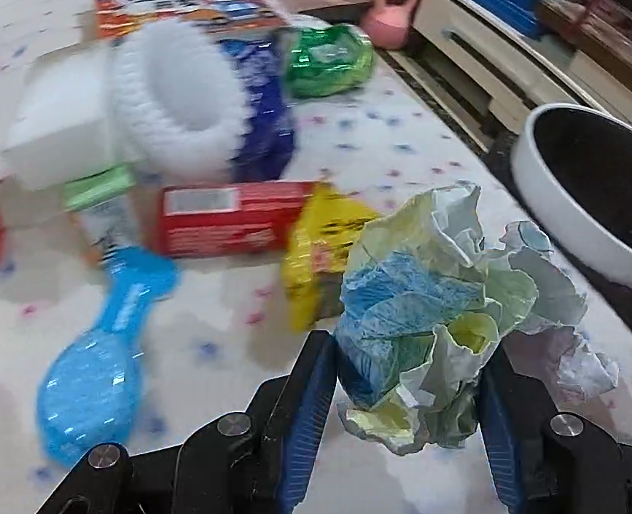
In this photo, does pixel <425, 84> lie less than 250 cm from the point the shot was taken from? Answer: yes
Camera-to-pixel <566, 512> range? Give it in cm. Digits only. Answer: 5.3
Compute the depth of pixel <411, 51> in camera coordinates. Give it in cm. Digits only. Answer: 146.9
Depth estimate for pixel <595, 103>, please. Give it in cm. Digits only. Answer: 85.3
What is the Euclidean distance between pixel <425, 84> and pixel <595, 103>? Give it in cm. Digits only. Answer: 62.3
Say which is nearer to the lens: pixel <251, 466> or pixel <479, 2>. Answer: pixel <251, 466>
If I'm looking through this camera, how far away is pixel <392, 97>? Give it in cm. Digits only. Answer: 34.3
